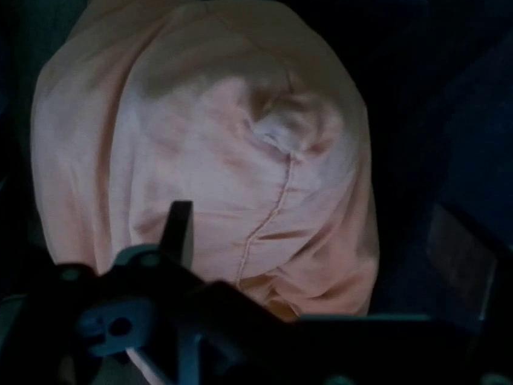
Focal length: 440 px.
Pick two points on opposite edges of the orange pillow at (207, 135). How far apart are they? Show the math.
Actual size ≈ 22.6 cm
Edges: (35, 93), (369, 176)
Apparent size = √((369 - 35)² + (176 - 93)²) = 344 px
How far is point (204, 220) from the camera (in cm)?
25.4
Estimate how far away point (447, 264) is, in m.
0.15
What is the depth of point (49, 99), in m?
0.28
